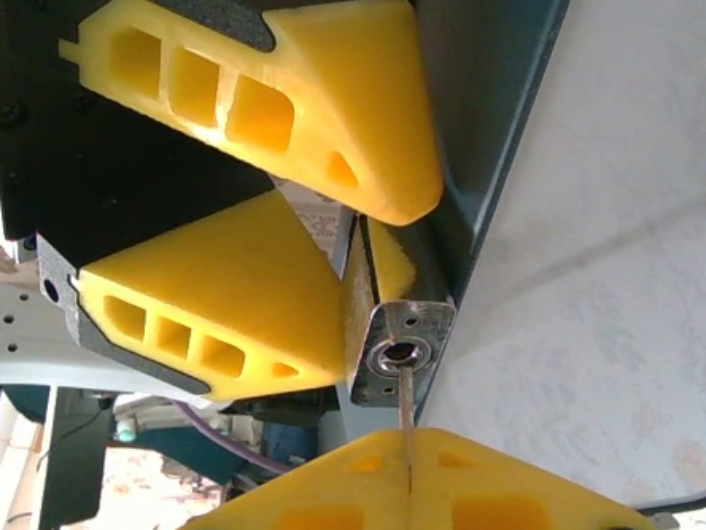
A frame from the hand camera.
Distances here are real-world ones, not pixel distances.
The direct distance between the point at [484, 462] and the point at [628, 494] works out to 13.0 centimetres.
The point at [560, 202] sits 10.4 centimetres from the camera.
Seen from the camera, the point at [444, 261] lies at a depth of 11.8 centimetres.
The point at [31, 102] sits 12.4 centimetres from the camera.
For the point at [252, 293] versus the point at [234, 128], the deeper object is the point at [252, 293].
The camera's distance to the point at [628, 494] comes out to 18.3 centimetres.
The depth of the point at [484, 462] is 7.9 centimetres.
